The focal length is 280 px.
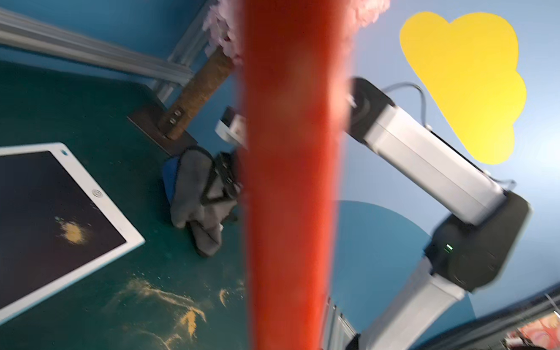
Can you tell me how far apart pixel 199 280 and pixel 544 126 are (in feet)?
2.348

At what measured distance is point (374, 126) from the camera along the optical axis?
0.355m

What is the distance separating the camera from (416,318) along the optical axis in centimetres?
41.3

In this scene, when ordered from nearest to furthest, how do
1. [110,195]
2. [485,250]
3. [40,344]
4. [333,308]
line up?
[40,344]
[485,250]
[110,195]
[333,308]

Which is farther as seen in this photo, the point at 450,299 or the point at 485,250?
the point at 450,299

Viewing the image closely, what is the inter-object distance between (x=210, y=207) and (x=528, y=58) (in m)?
0.646

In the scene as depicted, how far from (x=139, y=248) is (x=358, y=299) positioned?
60.6cm

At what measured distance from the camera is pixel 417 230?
707 millimetres

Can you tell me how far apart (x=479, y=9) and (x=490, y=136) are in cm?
22.4

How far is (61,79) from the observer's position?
0.511 metres

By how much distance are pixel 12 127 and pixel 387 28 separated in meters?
0.657

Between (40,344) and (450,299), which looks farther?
(450,299)

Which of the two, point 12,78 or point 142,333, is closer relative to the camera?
point 142,333

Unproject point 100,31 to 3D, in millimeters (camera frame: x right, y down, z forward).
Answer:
(-312, -228, 526)

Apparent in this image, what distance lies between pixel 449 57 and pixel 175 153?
0.595 meters

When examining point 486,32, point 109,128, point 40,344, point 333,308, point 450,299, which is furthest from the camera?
point 333,308

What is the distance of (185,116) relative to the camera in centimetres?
63.4

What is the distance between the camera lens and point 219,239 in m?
0.508

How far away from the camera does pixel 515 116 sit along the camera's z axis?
587mm

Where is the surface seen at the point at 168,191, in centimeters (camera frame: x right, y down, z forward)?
(-20.3, 3.3, 51.4)

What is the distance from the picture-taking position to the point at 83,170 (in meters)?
0.423

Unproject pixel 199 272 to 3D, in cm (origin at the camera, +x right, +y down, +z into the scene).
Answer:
(-13.7, 15.7, 46.7)

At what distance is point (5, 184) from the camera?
13.03 inches
